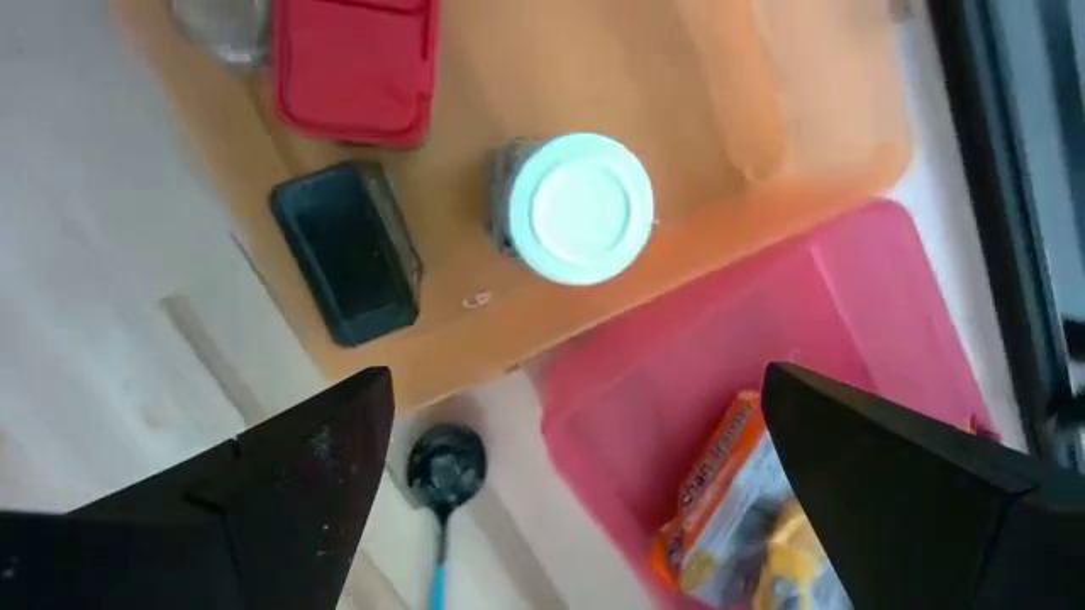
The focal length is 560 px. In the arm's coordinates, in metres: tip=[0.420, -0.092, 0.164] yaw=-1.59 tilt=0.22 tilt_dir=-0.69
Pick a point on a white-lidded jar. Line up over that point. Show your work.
White-lidded jar: pixel (582, 207)
Where the gripper would land: (514, 274)
Gap right in the image ≈ 0.010 m
Gap up in the image ≈ 0.035 m
Image right, in the arm's axes = (cos(yaw), sin(yaw)) = (cos(-1.59), sin(-1.59)) = (-0.019, -1.000)
Image up, in the arm's axes = (-sin(yaw), cos(yaw)) = (1.000, -0.019)
Move = gap right · image right + gap up · image up = 0.010 · (-0.019, -1.000) + 0.035 · (1.000, -0.019) = (0.035, -0.011) m
Target = tip + move = (0.420, -0.092) + (0.035, -0.011) = (0.455, -0.103) m
Distance to move = √(0.035² + (-0.011)²) = 0.037 m
Already lined up (within 0.02 m)? 0.037 ≥ 0.02, so no
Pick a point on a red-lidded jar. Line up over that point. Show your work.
Red-lidded jar: pixel (356, 68)
Where the gripper would land: (514, 274)
Gap right in the image ≈ -0.056 m
Gap up in the image ≈ 0.076 m
Image right, in the arm's axes = (cos(yaw), sin(yaw)) = (cos(-1.59), sin(-1.59)) = (-0.019, -1.000)
Image up, in the arm's axes = (-sin(yaw), cos(yaw)) = (1.000, -0.019)
Move = gap right · image right + gap up · image up = -0.056 · (-0.019, -1.000) + 0.076 · (1.000, -0.019) = (0.077, 0.055) m
Target = tip + move = (0.420, -0.092) + (0.077, 0.055) = (0.497, -0.037) m
Distance to move = √(0.077² + 0.055²) = 0.095 m
Already lined up (within 0.02 m)? 0.095 ≥ 0.02, so no
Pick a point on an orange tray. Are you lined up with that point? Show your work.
Orange tray: pixel (746, 102)
Where the gripper would land: (514, 274)
Gap right in the image ≈ 0.116 m
Gap up in the image ≈ 0.085 m
Image right, in the arm's axes = (cos(yaw), sin(yaw)) = (cos(-1.59), sin(-1.59)) = (-0.019, -1.000)
Image up, in the arm's axes = (-sin(yaw), cos(yaw)) = (1.000, -0.019)
Move = gap right · image right + gap up · image up = 0.116 · (-0.019, -1.000) + 0.085 · (1.000, -0.019) = (0.083, -0.118) m
Target = tip + move = (0.420, -0.092) + (0.083, -0.118) = (0.503, -0.210) m
Distance to move = √(0.083² + (-0.118)²) = 0.144 m
Lined up (within 0.02 m)? 0.144 ≥ 0.02, so no
